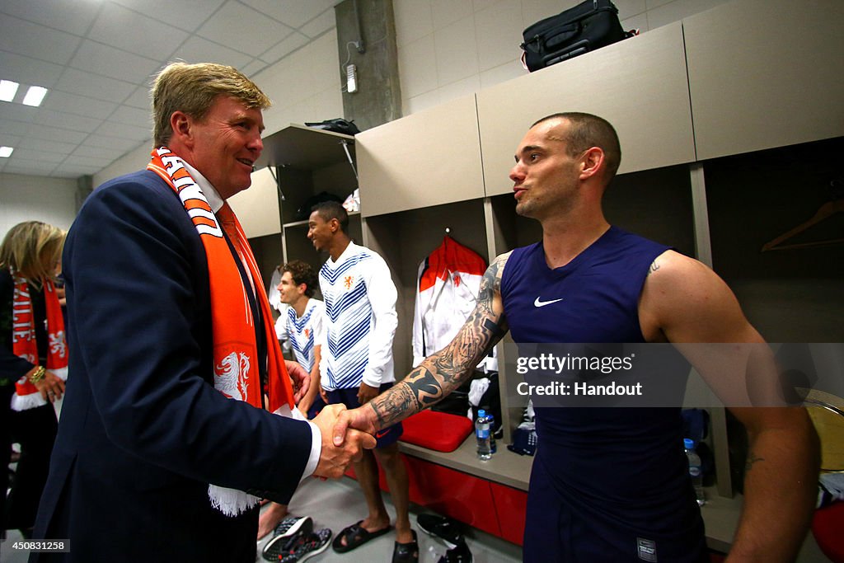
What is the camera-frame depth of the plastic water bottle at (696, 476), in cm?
157.5
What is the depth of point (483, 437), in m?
1.933
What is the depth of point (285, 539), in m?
2.010
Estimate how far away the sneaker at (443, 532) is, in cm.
190.1
